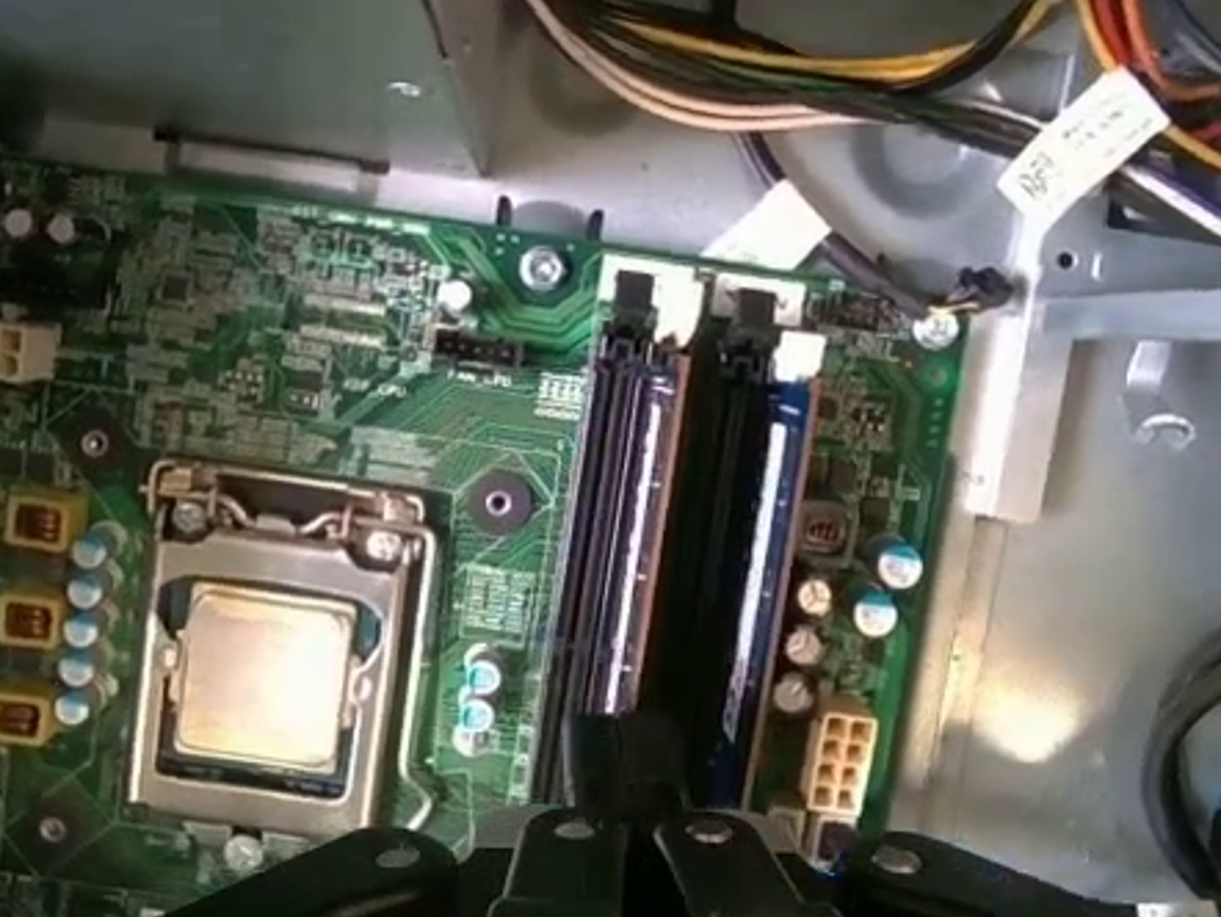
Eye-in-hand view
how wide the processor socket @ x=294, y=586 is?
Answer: 5.0 cm.
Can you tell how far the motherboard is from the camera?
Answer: 19.9 cm.
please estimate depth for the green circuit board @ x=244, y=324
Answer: 19.8 cm.
